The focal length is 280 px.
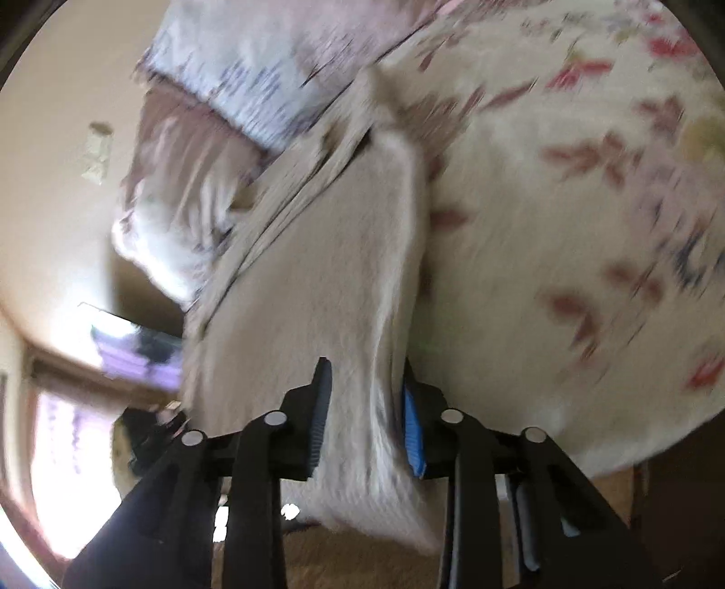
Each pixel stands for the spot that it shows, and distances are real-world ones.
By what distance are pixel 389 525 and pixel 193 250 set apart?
0.61m

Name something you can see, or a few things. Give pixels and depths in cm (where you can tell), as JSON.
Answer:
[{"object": "sweater", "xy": [326, 281], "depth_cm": 18.3}, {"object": "window", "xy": [59, 453]}]

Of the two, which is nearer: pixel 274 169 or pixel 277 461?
pixel 277 461

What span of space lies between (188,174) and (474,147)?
0.50m

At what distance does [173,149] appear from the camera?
375 mm

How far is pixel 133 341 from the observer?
2.21 m

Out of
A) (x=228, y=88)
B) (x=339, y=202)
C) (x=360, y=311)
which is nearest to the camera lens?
(x=360, y=311)

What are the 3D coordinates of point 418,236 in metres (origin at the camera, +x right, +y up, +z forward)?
(0.027, 0.028, 0.130)

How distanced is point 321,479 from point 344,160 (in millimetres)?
234

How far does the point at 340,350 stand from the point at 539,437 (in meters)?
0.11

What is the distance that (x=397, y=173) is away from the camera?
0.534 feet

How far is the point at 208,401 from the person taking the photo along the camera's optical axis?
1.109 ft

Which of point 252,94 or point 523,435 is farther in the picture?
point 252,94

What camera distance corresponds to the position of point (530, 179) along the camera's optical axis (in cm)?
9.9

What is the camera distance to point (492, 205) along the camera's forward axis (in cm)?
11.0

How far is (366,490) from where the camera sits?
10.3cm

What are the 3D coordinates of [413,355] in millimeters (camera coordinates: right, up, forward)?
(23, -27, 121)

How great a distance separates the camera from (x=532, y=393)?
0.256 ft
